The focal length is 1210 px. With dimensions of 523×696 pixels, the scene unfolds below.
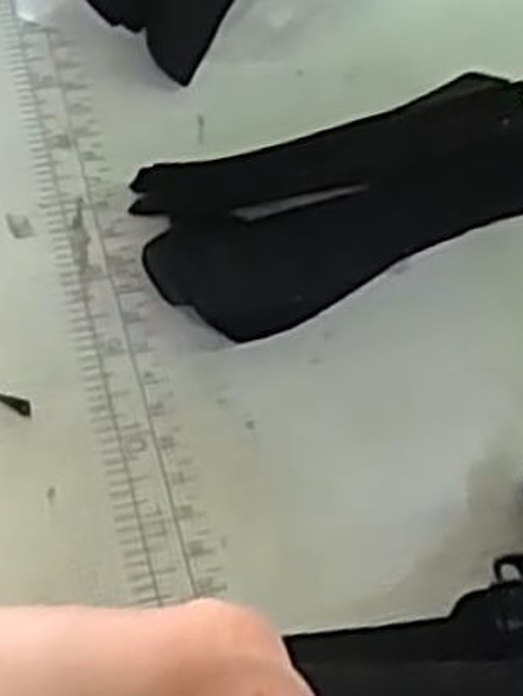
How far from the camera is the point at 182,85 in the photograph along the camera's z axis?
38.8 cm

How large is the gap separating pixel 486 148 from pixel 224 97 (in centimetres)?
8.9

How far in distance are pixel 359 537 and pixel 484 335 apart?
75 mm

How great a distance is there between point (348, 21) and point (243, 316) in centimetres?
12.9

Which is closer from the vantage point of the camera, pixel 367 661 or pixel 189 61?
pixel 367 661

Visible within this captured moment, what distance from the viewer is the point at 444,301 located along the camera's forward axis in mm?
360

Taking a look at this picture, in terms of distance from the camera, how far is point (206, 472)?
32.4 cm

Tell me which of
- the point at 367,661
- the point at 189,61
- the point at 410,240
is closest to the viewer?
the point at 367,661

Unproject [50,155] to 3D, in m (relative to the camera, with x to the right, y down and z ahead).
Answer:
(-0.066, -0.061, 0.373)

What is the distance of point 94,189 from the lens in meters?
0.37

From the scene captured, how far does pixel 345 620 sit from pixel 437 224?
0.11 m

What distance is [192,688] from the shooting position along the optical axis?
187mm

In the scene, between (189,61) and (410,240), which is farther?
(189,61)

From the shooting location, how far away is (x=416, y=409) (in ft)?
1.11

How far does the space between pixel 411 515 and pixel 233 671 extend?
139 millimetres

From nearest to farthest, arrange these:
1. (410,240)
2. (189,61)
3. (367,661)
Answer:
(367,661) → (410,240) → (189,61)

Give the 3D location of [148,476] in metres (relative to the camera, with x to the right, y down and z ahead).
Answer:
(-0.030, 0.034, 0.321)

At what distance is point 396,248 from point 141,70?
0.10m

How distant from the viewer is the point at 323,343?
34.9cm

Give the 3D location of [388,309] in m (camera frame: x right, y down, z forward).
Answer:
(0.036, -0.012, 0.357)

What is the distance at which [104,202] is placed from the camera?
0.36 metres

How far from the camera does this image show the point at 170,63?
38.6 cm
